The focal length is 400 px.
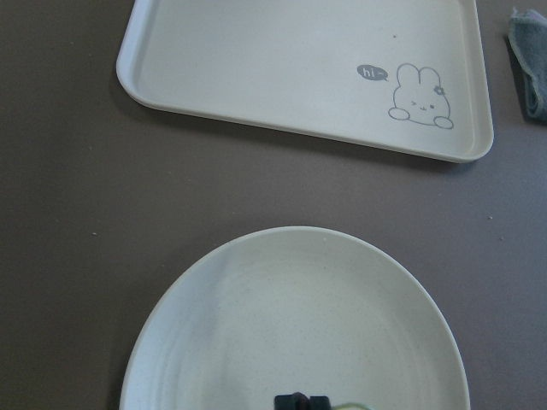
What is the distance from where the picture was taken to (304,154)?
0.308 meters

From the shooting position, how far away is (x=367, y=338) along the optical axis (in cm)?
26.3

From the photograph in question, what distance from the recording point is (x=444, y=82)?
35.9 centimetres

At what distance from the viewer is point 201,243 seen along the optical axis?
0.879ft

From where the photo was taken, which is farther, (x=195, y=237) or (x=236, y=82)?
(x=236, y=82)

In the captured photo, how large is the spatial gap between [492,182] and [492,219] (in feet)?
0.111

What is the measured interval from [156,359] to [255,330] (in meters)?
0.062

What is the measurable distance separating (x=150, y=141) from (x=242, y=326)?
0.145 meters

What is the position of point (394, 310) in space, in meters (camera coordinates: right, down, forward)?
(0.080, 0.069, 0.265)

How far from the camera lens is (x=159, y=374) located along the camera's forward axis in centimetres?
22.5

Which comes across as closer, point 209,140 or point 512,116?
point 209,140

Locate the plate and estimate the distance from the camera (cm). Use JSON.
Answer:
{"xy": [299, 316], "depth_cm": 26.0}

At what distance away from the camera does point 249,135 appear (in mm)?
304

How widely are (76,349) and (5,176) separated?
0.123 m

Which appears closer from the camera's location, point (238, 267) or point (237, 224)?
point (238, 267)

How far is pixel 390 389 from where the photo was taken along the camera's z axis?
0.835 ft

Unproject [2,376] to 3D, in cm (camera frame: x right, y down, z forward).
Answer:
(-15.2, 9.5, 22.1)

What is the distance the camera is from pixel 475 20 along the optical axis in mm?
382
